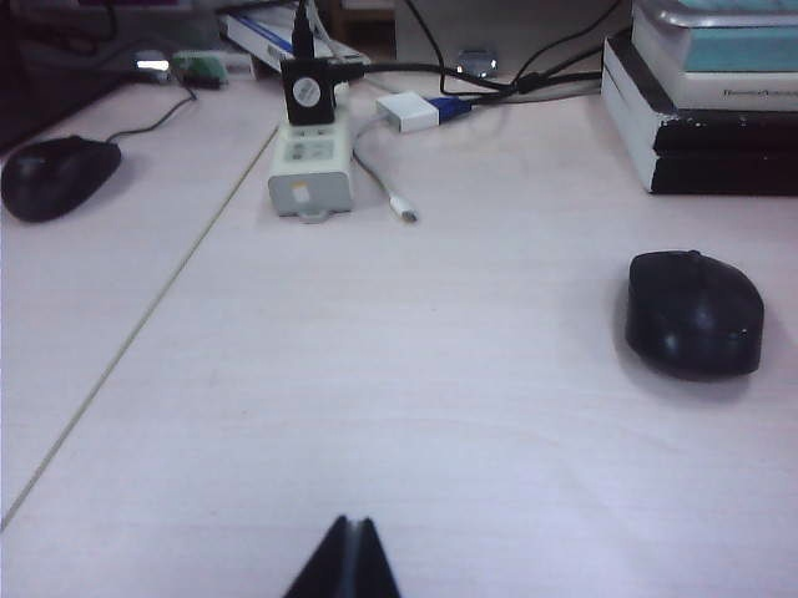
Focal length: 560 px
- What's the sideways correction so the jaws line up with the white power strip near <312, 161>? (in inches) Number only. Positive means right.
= -2.5
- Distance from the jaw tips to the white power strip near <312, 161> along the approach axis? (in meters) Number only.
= 0.330
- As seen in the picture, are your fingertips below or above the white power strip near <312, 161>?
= below
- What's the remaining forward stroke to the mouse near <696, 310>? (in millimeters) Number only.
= 163
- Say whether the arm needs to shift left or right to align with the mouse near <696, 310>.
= right
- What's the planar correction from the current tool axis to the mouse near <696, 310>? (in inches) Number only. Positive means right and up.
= 5.5, -2.0
